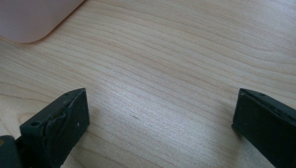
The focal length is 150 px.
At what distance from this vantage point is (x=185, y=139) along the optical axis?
3.75 inches

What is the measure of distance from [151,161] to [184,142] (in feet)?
0.076

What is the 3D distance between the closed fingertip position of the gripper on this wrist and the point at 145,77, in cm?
1.5

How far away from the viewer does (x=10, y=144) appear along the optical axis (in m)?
0.048

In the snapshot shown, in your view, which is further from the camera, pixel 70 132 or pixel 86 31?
pixel 86 31

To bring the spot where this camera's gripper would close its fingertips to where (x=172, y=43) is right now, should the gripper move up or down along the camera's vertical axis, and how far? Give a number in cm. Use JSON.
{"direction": "up", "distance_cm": 4.0}

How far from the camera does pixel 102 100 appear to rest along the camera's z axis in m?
0.106

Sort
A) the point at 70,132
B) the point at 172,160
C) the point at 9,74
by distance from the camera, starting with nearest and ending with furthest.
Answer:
the point at 70,132 < the point at 172,160 < the point at 9,74

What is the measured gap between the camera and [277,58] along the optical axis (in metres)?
0.121

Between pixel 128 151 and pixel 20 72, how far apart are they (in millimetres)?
100

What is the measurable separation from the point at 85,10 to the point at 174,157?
0.473 ft

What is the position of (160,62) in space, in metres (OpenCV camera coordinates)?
(0.010, -0.017, 0.119)

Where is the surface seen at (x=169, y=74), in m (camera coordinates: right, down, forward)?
(0.017, -0.007, 0.114)

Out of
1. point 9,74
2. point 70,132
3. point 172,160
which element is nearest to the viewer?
point 70,132

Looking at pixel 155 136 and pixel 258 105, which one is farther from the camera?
pixel 155 136

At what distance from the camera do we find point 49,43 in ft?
0.409

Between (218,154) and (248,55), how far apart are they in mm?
82

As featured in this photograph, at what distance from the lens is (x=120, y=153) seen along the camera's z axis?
0.092m

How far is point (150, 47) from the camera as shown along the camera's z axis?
0.408 ft

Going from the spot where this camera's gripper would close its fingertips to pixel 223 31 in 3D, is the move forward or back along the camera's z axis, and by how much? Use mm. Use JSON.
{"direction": "forward", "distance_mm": 19}

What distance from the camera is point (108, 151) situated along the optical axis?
3.63 inches

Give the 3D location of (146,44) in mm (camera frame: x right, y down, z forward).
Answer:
(-1, -32, 125)

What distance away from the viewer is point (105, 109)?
103 millimetres

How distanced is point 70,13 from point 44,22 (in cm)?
2.5

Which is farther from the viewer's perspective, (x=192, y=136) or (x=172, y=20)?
(x=172, y=20)

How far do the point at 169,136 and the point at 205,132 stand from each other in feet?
0.076

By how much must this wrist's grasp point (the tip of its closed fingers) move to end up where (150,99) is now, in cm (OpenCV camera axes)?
(-0.7, 0.5, -0.6)
